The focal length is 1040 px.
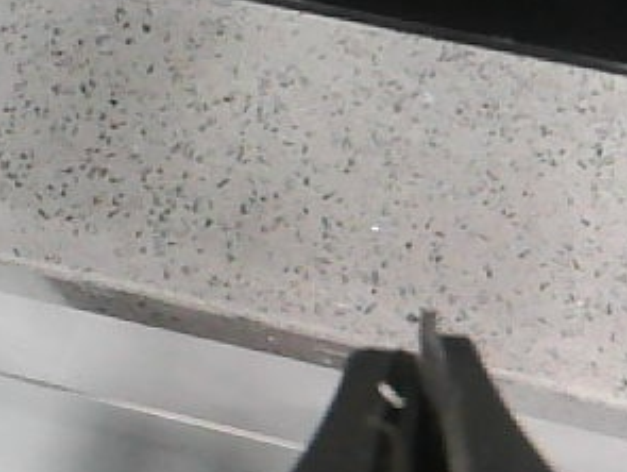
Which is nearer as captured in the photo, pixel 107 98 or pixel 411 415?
pixel 411 415

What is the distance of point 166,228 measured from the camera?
26.7cm

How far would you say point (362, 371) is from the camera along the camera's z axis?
0.11m

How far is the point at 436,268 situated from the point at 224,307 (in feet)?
0.17

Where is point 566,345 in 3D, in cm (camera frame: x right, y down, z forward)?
(6.0, 2.6, 24.9)

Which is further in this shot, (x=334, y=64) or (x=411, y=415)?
(x=334, y=64)

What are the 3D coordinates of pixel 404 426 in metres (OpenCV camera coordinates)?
(0.008, 0.017, 0.095)

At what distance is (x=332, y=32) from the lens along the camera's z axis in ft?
0.92

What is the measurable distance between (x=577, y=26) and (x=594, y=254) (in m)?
0.06

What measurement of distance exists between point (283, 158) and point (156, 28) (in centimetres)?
5.3

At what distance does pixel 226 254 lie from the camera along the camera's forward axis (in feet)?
0.86

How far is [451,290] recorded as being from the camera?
25.6cm

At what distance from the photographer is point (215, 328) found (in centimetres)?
26.4

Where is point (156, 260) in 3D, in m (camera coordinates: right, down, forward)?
(-0.039, 0.006, 0.264)

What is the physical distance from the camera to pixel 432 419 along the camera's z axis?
0.315 ft

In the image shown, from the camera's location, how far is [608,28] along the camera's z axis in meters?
0.27

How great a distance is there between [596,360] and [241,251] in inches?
3.54

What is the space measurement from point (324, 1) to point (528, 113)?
0.207 feet

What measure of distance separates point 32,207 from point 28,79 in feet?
0.12

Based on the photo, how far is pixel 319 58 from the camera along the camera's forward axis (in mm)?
279
